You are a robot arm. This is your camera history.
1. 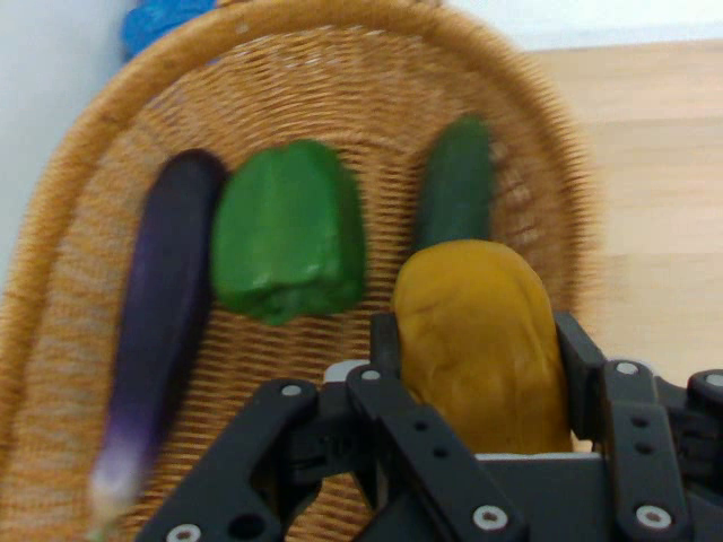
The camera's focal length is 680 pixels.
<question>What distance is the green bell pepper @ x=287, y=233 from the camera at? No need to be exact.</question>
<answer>12 in</answer>
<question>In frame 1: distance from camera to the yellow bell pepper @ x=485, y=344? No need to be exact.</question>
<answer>7 in</answer>
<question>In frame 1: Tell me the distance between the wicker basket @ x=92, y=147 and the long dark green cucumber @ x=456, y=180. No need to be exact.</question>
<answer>7 in</answer>
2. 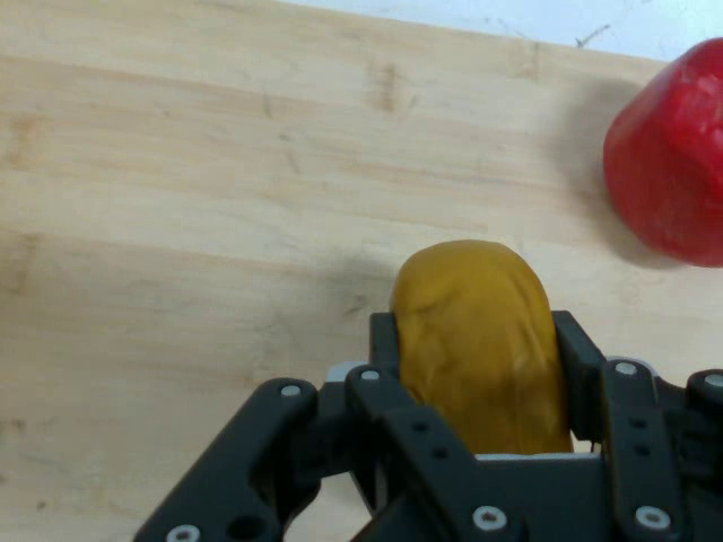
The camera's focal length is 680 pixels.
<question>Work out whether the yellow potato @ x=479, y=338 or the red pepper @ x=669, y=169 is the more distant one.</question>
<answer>the red pepper</answer>
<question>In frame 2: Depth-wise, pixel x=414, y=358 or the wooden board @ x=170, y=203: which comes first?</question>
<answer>pixel x=414, y=358</answer>
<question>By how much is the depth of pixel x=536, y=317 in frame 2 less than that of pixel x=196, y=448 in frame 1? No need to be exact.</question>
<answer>7 in</answer>
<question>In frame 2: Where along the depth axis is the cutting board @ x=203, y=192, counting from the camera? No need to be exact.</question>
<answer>10 in</answer>
